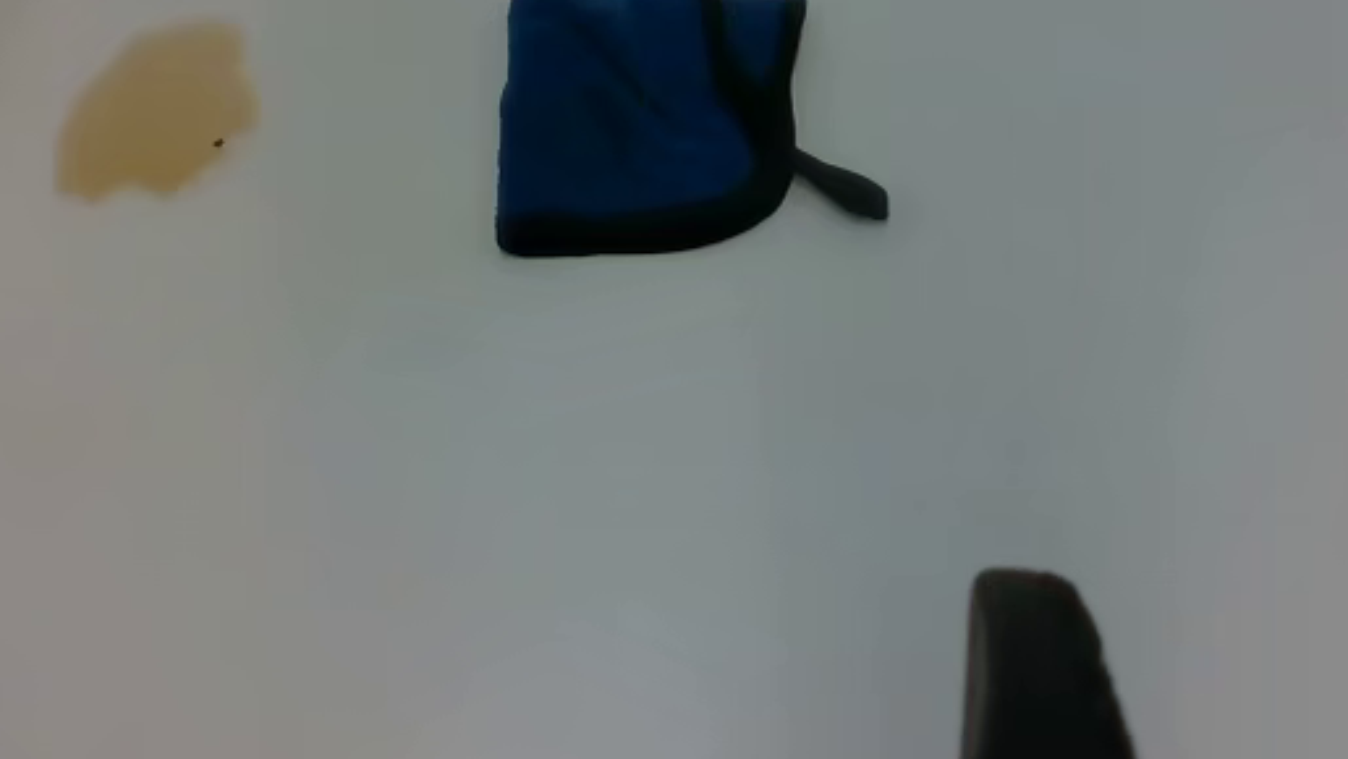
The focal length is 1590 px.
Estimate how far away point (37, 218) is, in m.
0.574
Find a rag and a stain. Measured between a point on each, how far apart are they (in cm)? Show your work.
Rag: at (645, 116), depth ≈ 57.8 cm
Stain: at (155, 111), depth ≈ 59.9 cm
Gap in the image plane ≈ 18.4 cm
Depth gap = 59.9 - 57.8 = 2.1 cm
Straight-line distance = sqrt(gap in the image plane^2 + depth gap^2) = sqrt(18.4^2 + 2.1^2) = 18.5 cm
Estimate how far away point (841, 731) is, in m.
0.454
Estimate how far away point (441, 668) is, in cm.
47.1
